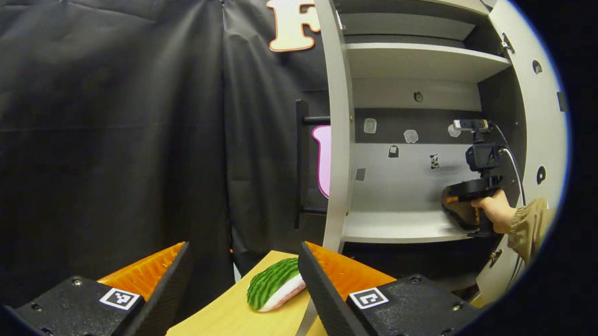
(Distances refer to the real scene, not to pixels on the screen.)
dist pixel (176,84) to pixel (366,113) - 58.0 cm
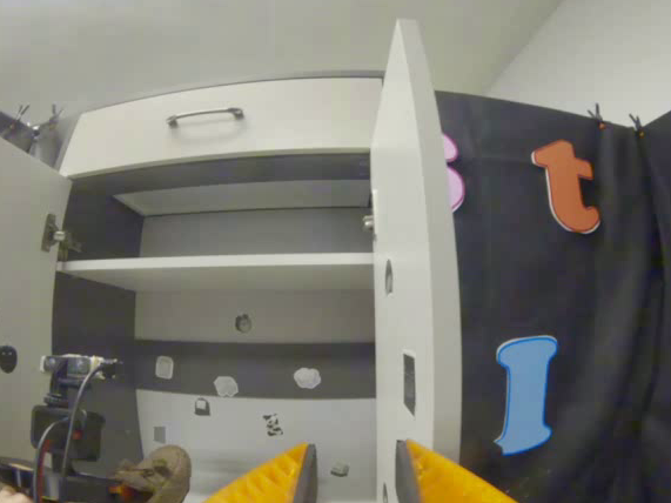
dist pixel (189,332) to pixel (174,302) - 7.7 cm
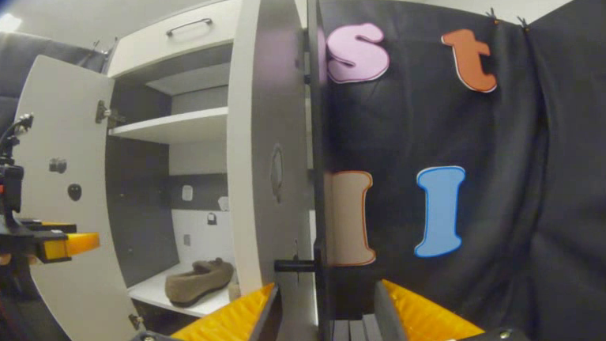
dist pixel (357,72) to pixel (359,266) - 59.9 cm
